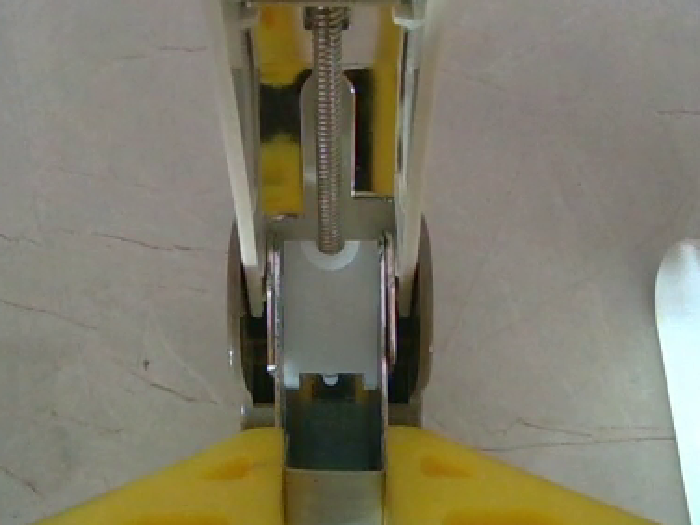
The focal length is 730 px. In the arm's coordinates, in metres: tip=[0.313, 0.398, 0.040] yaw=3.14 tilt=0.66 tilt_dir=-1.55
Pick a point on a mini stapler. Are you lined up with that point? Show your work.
Mini stapler: pixel (325, 26)
Where the gripper would land if lowered vertically: (331, 469)
Gap right in the picture ≈ 0.001 m
Gap up in the picture ≈ 0.047 m
Picture right, in the arm's axes = (cos(yaw), sin(yaw)) = (cos(3.14), sin(3.14)) = (-1.000, 0.002)
Picture up, in the arm's axes = (-sin(yaw), cos(yaw)) = (-0.002, -1.000)
Move = gap right × picture right + gap up × picture up = 0.001 × (-1.000, 0.002) + 0.047 × (-0.002, -1.000) = (-0.001, -0.047) m
New position = tip + move = (0.313, 0.398) + (-0.001, -0.047) = (0.312, 0.351) m
Distance to move = √((-0.001)² + (-0.047)²) = 0.047 m
Lined up (within 0.02 m)? 0.047 ≥ 0.02, so no
